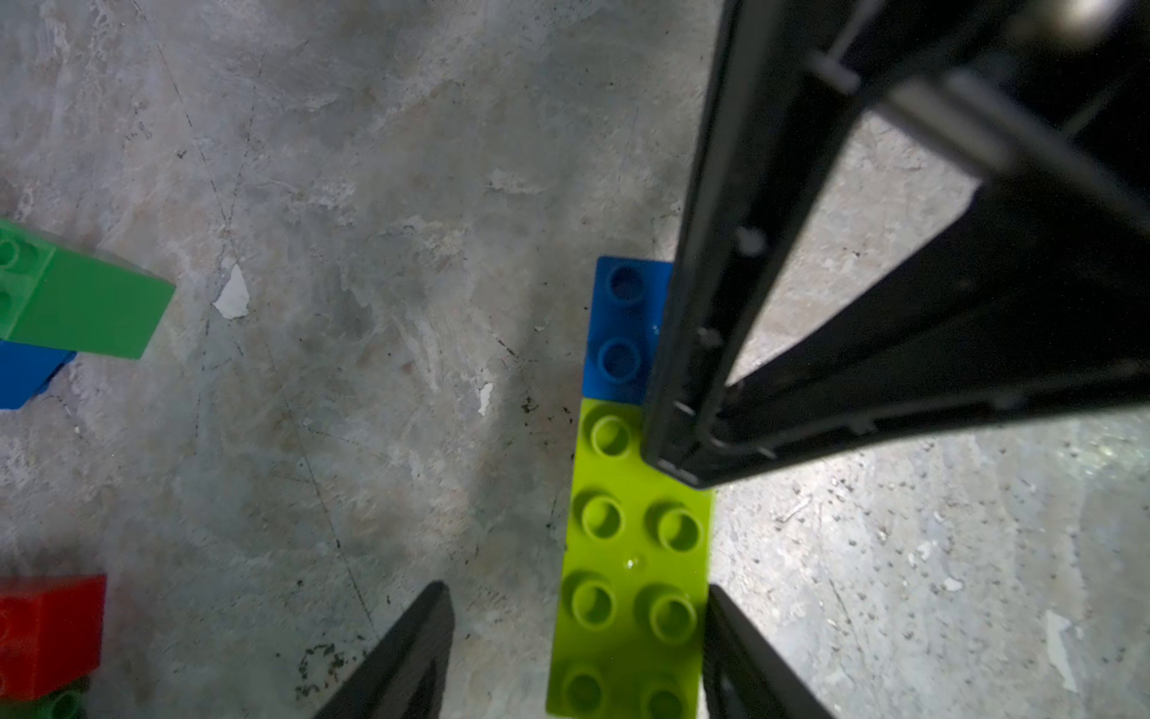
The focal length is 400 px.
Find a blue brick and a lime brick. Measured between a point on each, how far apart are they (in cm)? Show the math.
Blue brick: pixel (629, 298), depth ≈ 9.6 cm
Lime brick: pixel (632, 590), depth ≈ 8.4 cm
Gap across the image ≈ 5.9 cm
Depth gap = 9.6 − 8.4 = 1.2 cm
Straight-line distance = √(gap across the image² + depth gap²) = √(5.9² + 1.2²) = 6.0 cm
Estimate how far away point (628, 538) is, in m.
0.086
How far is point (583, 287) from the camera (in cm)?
15.4
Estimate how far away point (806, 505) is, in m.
0.140
